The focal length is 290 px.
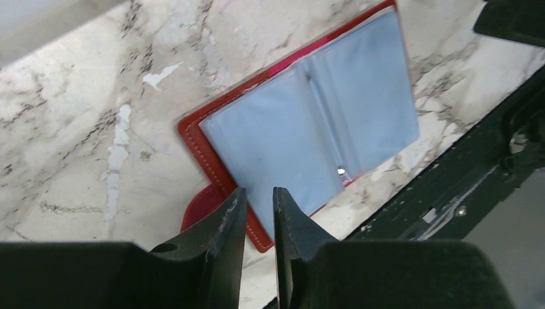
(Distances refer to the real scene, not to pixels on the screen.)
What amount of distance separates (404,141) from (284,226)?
171 millimetres

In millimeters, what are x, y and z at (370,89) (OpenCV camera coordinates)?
(66, -44, 192)

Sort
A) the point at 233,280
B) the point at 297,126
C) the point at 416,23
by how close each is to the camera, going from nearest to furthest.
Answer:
the point at 233,280, the point at 297,126, the point at 416,23

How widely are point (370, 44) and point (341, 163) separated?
0.079m

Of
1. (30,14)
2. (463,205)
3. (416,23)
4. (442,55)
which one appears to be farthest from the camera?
(463,205)

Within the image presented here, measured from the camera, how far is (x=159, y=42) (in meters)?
0.134

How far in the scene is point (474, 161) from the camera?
0.933ft

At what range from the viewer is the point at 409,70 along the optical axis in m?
0.210

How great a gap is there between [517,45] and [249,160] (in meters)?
0.280

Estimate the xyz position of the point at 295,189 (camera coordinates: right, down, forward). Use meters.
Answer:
(0.015, 0.023, 0.185)

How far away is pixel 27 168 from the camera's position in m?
0.126

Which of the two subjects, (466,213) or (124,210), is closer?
(124,210)

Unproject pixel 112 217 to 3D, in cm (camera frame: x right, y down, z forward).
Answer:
(-8.3, 3.3, 14.8)

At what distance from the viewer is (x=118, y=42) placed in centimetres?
12.7

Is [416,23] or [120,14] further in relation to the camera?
[416,23]

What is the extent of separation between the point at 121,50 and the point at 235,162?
0.254 ft

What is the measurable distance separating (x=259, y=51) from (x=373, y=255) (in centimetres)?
14.2

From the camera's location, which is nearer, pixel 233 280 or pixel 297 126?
pixel 233 280

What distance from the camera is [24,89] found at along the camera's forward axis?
0.118 meters

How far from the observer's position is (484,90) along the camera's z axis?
0.259 metres

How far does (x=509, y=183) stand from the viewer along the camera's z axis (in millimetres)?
327

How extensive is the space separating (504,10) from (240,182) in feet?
0.470

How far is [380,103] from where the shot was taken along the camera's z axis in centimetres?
20.0
